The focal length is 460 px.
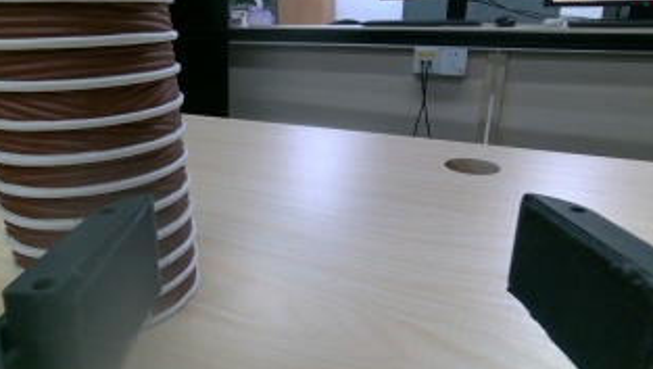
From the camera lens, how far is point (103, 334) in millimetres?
71

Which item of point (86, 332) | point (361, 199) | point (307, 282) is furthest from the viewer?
point (361, 199)

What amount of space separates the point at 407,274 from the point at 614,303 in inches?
7.21

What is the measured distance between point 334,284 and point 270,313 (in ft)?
0.14

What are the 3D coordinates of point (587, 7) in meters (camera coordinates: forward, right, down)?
(1.598, 0.881, -0.602)

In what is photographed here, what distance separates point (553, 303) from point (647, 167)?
0.44m

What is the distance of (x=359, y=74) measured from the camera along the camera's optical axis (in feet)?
5.41

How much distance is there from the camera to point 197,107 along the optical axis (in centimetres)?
149.3

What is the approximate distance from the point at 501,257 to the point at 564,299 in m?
0.20

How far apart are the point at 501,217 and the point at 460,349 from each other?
15.2 centimetres

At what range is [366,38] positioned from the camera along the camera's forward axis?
154.1 centimetres

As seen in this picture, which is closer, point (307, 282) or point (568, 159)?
point (307, 282)

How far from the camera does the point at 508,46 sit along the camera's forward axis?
142.5cm

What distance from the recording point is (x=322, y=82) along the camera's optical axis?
5.628 ft

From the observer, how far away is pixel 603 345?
0.253 feet

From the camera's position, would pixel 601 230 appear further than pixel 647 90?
No

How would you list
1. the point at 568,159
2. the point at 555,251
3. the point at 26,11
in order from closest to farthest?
the point at 555,251 → the point at 26,11 → the point at 568,159

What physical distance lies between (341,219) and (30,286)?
265mm

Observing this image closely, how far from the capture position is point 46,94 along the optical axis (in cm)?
15.9

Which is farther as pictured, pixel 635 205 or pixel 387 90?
pixel 387 90

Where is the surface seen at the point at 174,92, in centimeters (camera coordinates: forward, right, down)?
(19.7, -6.8, -4.1)

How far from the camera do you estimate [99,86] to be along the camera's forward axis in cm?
16.3

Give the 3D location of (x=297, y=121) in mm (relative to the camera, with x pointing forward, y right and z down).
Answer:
(1808, -119, -249)
